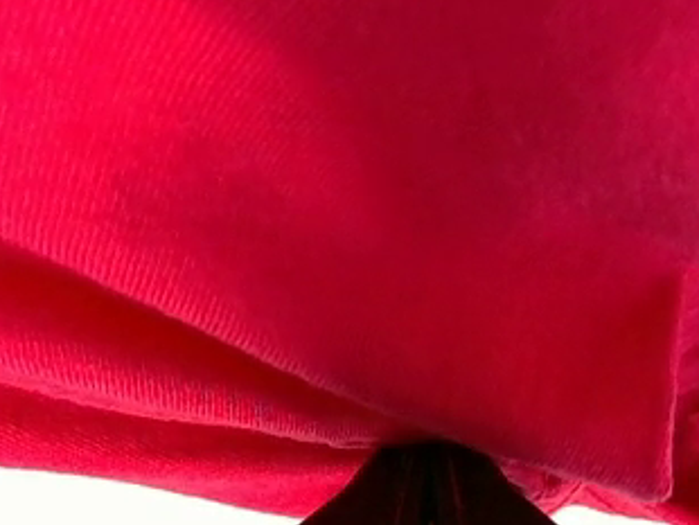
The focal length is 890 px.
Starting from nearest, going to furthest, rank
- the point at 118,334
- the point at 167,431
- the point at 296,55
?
the point at 296,55
the point at 118,334
the point at 167,431

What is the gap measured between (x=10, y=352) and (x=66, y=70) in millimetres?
35

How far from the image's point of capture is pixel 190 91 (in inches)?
3.42

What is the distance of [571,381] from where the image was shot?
0.113 meters

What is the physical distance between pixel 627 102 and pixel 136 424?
0.254 feet

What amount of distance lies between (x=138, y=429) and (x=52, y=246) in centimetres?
3.7

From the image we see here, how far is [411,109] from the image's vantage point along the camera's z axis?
0.089 metres

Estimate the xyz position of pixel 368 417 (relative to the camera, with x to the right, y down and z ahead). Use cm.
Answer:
(0.3, 2.0, 11.4)

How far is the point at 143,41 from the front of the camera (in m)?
0.083

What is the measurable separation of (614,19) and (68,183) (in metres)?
0.056

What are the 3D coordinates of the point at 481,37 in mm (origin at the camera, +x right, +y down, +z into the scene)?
(12, -21, 83)

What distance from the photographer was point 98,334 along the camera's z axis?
0.342 ft

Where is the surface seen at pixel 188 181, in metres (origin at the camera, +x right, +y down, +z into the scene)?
(-0.016, -0.008, 0.093)

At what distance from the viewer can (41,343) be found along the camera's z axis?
10.3 centimetres

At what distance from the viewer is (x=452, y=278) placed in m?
0.103

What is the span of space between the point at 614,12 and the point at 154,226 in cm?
5.1

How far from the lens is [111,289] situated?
0.100 metres

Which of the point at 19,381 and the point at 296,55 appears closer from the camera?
the point at 296,55

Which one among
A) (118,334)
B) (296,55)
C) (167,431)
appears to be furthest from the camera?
(167,431)

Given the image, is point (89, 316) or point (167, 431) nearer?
point (89, 316)

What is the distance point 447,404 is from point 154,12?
2.27 inches

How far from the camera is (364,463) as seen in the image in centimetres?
12.2

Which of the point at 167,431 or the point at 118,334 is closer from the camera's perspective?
the point at 118,334
